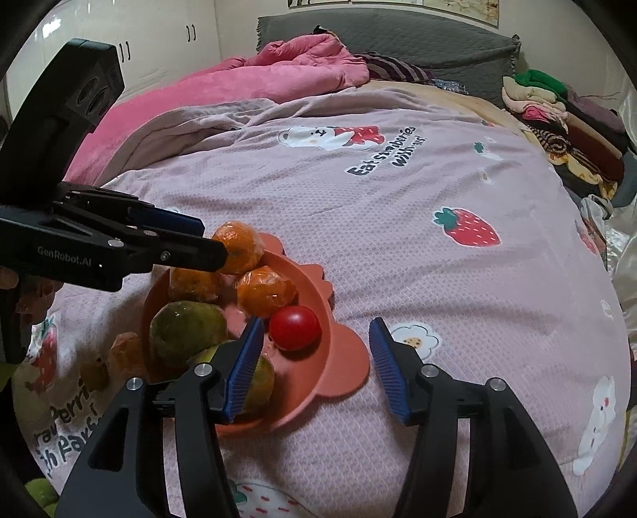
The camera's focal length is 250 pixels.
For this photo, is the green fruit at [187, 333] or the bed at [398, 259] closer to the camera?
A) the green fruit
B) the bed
A
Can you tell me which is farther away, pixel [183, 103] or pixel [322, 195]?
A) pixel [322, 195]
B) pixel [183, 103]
B
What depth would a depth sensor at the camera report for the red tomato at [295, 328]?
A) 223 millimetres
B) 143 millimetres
B
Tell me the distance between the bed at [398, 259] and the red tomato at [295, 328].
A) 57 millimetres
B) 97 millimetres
B
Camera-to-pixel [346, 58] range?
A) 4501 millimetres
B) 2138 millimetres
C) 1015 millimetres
C
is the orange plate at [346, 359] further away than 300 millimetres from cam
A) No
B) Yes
A
